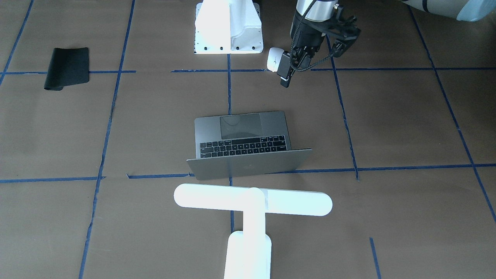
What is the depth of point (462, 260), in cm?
76.1
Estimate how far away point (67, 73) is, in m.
0.964
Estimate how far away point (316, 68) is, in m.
1.020
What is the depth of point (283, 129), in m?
0.897
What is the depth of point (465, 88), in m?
1.017
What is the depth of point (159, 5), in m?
1.119
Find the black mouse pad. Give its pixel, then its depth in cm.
(68, 66), 97.0 cm
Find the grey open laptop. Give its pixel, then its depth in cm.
(217, 151), 85.2 cm
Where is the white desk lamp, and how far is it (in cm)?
(248, 254), 42.2 cm
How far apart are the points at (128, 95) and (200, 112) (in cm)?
26.2
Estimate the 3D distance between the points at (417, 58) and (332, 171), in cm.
62.8
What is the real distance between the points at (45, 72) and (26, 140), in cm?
26.7
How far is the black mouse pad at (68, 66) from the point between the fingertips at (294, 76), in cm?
83.2
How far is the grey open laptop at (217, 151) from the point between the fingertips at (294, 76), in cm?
34.0
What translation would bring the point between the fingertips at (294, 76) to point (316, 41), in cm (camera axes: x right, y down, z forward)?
2.5, -4.2, -12.3
